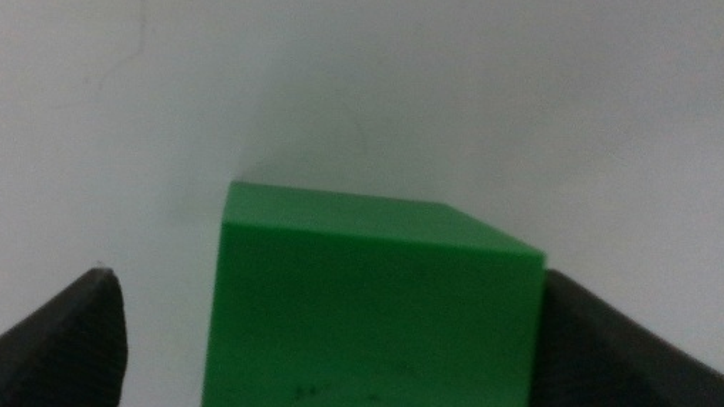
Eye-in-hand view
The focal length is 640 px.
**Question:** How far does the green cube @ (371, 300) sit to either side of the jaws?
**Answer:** 0.007 metres right

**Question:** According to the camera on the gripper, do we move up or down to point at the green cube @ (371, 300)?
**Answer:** up

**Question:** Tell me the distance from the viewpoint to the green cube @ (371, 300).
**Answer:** roughly 0.101 metres

